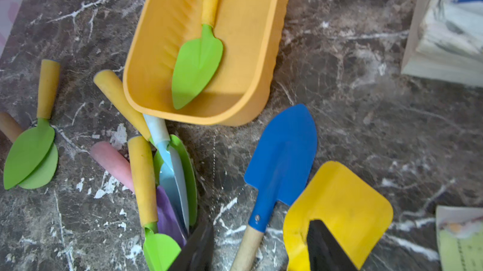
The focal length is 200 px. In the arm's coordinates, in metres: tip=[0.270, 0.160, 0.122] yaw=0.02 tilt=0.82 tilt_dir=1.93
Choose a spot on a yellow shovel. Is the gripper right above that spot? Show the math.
Yellow shovel: pixel (337, 199)
Going straight down, the gripper lands at: (293, 212)
Offset right in the image ≈ 0.038 m
Offset up in the image ≈ 0.011 m
Image right, in the arm's axes = (cos(yaw), sin(yaw)) = (cos(0.02), sin(0.02)) = (1.000, 0.020)
Image up, in the arm's axes = (-sin(yaw), cos(yaw)) = (-0.020, 1.000)
Move = offset right × image right + offset up × image up = 0.038 × (1.000, 0.020) + 0.011 × (-0.020, 1.000) = (0.038, 0.012) m
Goal = tip + move = (0.270, 0.160) + (0.038, 0.012) = (0.308, 0.172) m
Distance to move = √(0.038² + 0.012²) = 0.040 m
Lined up (within 0.02 m)? 0.040 ≥ 0.02, so no
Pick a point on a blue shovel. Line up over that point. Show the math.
Blue shovel: pixel (278, 171)
Going straight down, the gripper lands at: (293, 212)
Offset right in the image ≈ -0.015 m
Offset up in the image ≈ 0.035 m
Image right, in the arm's axes = (cos(yaw), sin(yaw)) = (cos(0.02), sin(0.02)) = (1.000, 0.020)
Image up, in the arm's axes = (-sin(yaw), cos(yaw)) = (-0.020, 1.000)
Move = offset right × image right + offset up × image up = -0.015 × (1.000, 0.020) + 0.035 × (-0.020, 1.000) = (-0.016, 0.035) m
Goal = tip + move = (0.270, 0.160) + (-0.016, 0.035) = (0.254, 0.195) m
Distance to move = √((-0.016)² + 0.035²) = 0.038 m
Lined up already (within 0.02 m)? 0.038 ≥ 0.02, so no
